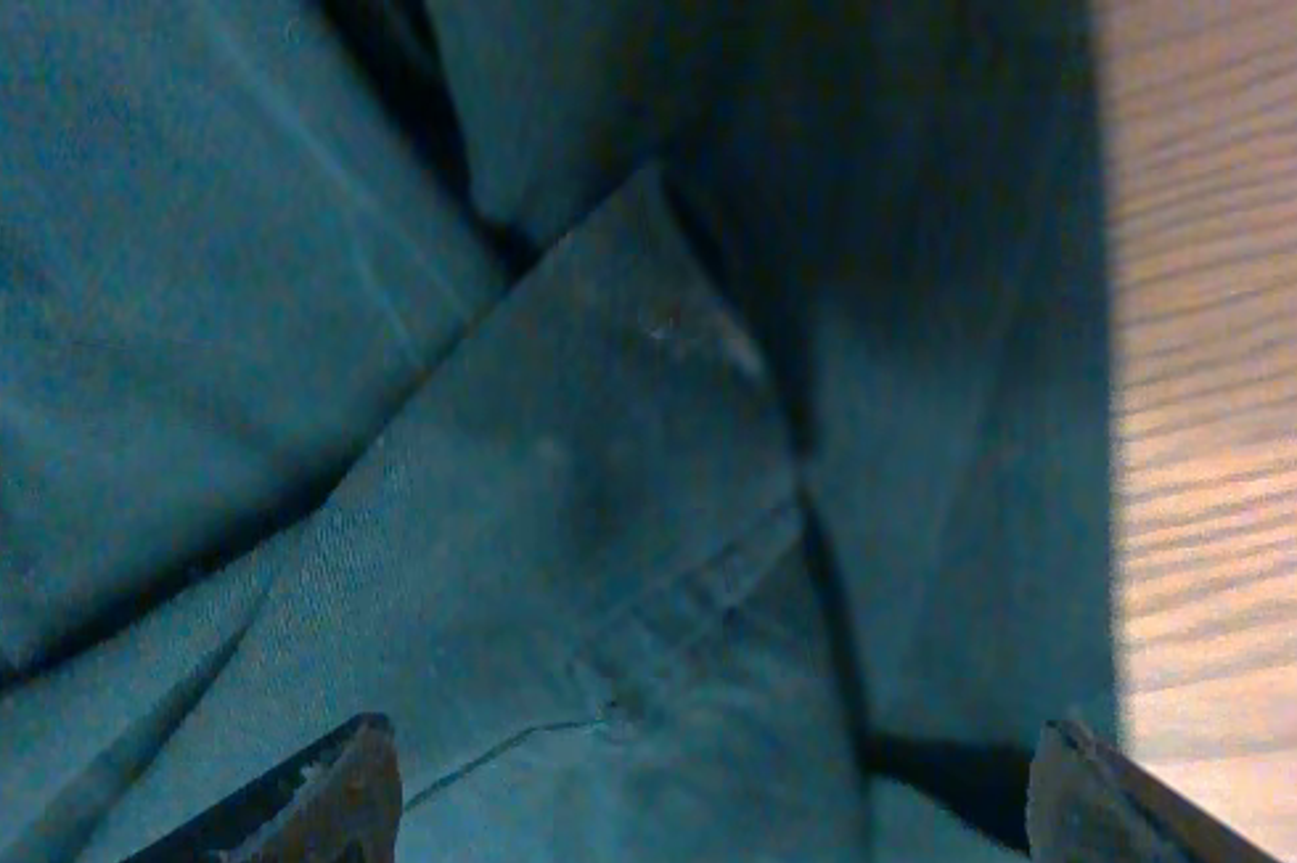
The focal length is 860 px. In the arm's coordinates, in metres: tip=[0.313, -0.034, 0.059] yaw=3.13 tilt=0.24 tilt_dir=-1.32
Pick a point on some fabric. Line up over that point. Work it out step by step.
Fabric: at (636, 506)
Where the gripper would land: (739, 580)
Gap right in the image ≈ -0.020 m
Gap up in the image ≈ 0.014 m
Image right, in the arm's axes = (cos(yaw), sin(yaw)) = (cos(3.13), sin(3.13)) = (-1.000, 0.012)
Image up, in the arm's axes = (-sin(yaw), cos(yaw)) = (-0.012, -1.000)
Move = gap right × image right + gap up × image up = -0.020 × (-1.000, 0.012) + 0.014 × (-0.012, -1.000) = (0.020, -0.014) m
Goal = tip + move = (0.313, -0.034) + (0.020, -0.014) = (0.333, -0.048) m
Distance to move = √(0.020² + (-0.014)²) = 0.024 m
Lined up to begin with (within 0.02 m)? 0.024 ≥ 0.02, so no
